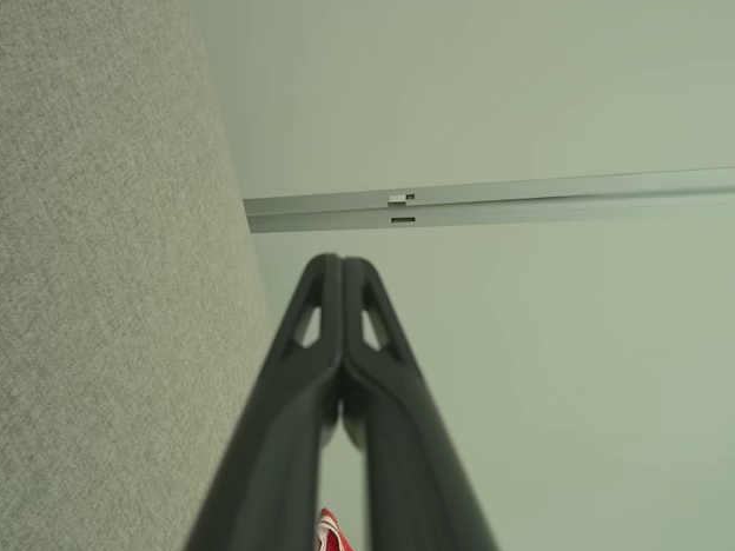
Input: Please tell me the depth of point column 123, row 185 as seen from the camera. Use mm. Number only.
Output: 236
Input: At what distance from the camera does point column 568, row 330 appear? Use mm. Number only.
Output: 891
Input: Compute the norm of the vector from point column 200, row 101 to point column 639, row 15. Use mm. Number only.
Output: 533
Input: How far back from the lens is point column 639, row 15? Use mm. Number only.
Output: 642
